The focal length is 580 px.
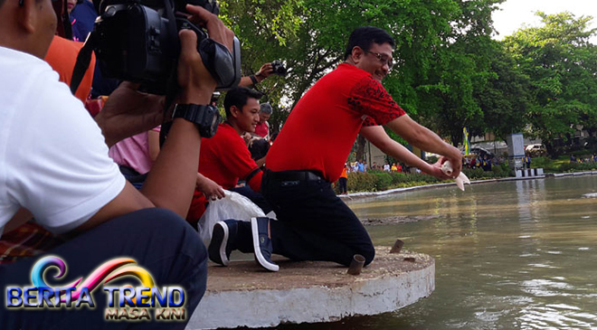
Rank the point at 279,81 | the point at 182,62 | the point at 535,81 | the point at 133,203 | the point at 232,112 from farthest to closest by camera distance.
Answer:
the point at 535,81
the point at 279,81
the point at 232,112
the point at 182,62
the point at 133,203

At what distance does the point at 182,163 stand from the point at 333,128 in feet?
7.79

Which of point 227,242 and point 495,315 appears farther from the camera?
point 227,242

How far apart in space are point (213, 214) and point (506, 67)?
42860 mm

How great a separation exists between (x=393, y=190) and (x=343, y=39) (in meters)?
7.72

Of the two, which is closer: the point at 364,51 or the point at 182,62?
the point at 182,62

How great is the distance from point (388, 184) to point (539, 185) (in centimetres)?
891

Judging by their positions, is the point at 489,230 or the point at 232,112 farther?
the point at 489,230

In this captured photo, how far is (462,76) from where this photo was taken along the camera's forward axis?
102 ft

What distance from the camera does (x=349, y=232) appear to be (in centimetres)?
398

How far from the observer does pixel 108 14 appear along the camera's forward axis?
179 centimetres

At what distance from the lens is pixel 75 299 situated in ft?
5.15

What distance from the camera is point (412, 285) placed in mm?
3484

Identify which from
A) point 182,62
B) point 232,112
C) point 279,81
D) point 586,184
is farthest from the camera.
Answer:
point 279,81

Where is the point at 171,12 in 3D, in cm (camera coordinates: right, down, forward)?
(-41, -50, 190)

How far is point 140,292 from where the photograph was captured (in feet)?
5.53

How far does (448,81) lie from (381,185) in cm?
766

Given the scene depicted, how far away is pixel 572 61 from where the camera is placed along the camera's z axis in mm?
49750

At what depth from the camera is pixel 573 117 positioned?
155 ft

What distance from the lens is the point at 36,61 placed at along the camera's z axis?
1.42 meters

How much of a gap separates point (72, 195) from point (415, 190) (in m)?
27.0

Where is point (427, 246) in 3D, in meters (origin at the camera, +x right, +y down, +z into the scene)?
(1.40, 0.88, 6.30)

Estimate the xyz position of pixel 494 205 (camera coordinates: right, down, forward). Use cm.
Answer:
(411, 86, 1220)
